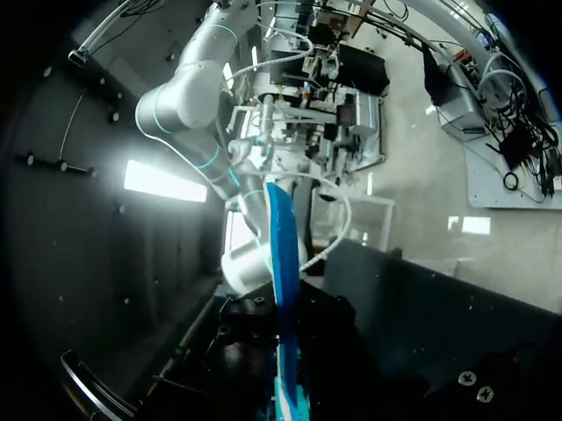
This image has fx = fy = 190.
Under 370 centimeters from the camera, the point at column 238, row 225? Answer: nope
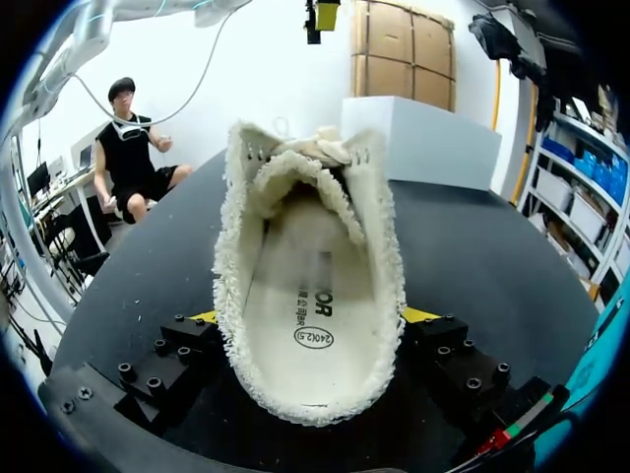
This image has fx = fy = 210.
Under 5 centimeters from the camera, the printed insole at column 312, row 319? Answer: nope
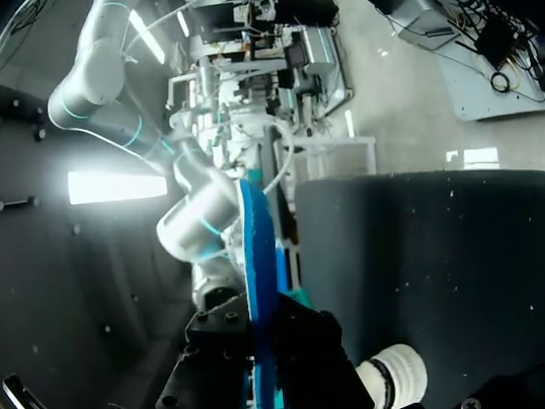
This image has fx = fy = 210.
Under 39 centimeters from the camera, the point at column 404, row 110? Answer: nope
